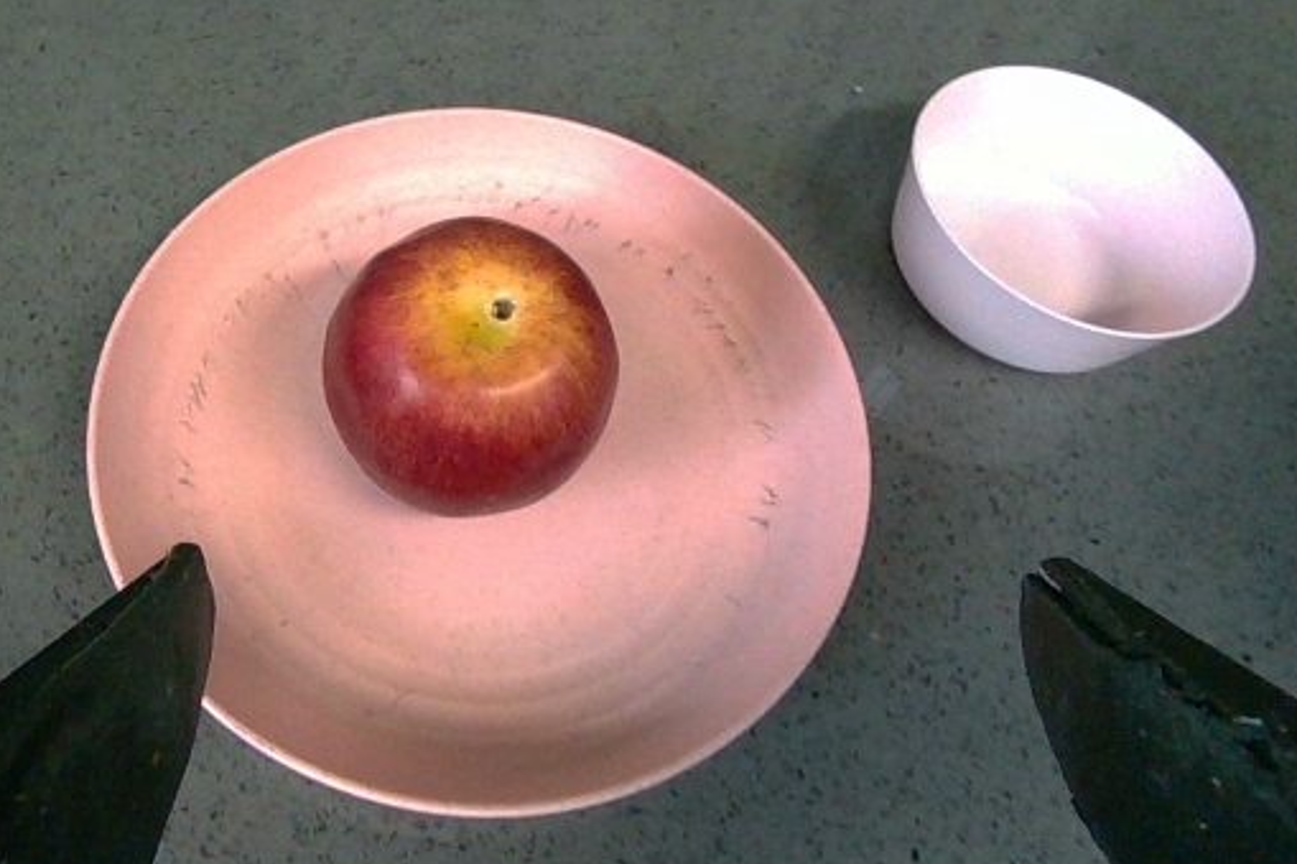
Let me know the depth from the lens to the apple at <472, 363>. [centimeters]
About 24.3 cm.

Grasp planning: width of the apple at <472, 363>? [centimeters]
About 7.5 cm.

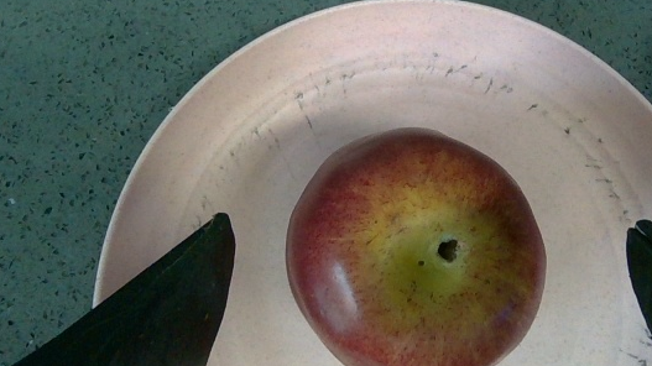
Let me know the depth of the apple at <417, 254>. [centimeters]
About 12.4 cm.

